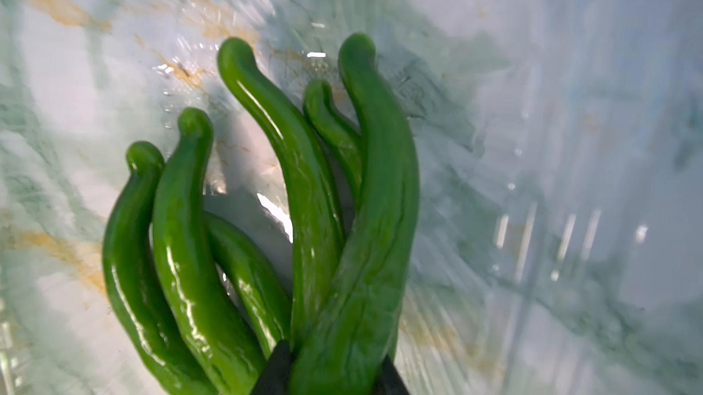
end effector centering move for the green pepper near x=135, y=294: 6.6 centimeters left, then 1.0 centimeters up
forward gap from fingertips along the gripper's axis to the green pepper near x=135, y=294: 1.5 centimeters
